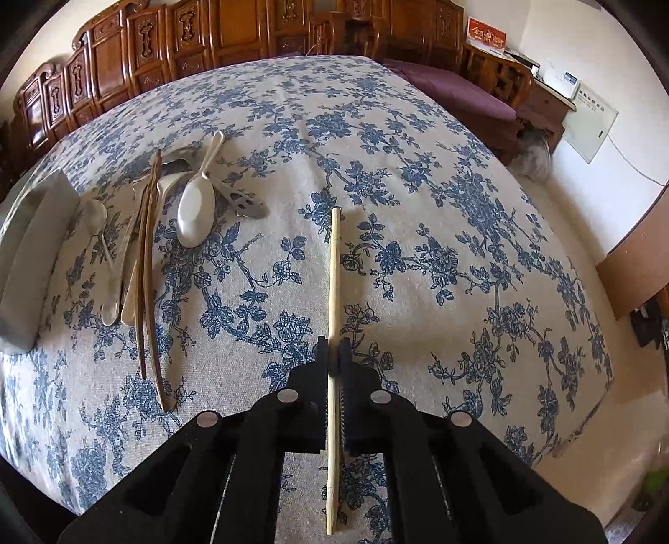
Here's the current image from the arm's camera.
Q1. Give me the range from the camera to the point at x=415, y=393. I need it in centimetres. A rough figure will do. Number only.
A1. 12

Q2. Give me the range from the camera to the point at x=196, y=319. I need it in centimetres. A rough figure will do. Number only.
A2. 13

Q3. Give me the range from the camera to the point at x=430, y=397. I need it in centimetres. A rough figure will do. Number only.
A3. 12

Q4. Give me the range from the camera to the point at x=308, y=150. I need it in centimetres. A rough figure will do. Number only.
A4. 21

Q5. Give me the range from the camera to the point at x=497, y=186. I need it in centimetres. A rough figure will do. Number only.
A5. 21

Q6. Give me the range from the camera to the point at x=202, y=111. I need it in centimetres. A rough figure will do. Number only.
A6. 27

